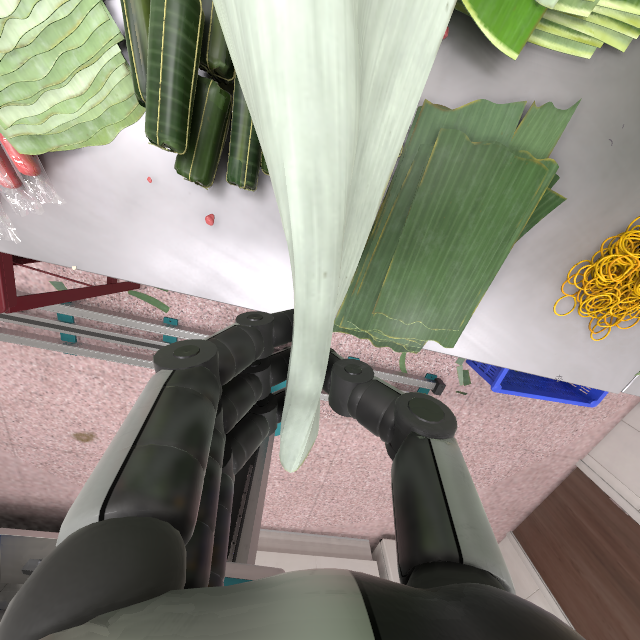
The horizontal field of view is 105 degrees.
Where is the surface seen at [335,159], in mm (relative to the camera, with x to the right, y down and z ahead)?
(5, -53, 80)

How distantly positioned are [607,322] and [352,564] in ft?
7.108

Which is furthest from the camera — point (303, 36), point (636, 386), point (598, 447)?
point (598, 447)

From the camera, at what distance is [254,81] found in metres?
0.078

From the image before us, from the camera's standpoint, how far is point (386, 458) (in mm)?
1523

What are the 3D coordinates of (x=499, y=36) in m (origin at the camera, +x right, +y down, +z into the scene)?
(0.143, -0.227, 0.193)

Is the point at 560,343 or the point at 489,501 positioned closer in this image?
the point at 560,343

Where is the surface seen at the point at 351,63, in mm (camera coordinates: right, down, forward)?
(10, -81, 76)

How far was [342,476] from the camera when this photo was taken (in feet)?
5.164

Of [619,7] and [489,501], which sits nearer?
[619,7]

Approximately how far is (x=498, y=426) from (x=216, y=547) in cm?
186.3

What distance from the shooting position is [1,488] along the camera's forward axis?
4.853 feet

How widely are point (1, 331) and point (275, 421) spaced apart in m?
1.647

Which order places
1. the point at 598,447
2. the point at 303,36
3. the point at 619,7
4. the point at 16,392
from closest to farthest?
the point at 303,36 < the point at 619,7 < the point at 16,392 < the point at 598,447

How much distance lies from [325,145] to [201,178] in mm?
192

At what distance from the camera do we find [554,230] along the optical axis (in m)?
0.275

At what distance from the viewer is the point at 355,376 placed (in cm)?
10.6

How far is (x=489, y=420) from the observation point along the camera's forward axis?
1430 millimetres

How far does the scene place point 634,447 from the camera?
1400mm

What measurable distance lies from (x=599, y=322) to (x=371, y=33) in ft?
1.434

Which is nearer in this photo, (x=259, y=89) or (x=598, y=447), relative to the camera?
(x=259, y=89)

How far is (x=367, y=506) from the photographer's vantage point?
171.5cm

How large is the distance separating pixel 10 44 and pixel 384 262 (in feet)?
1.165
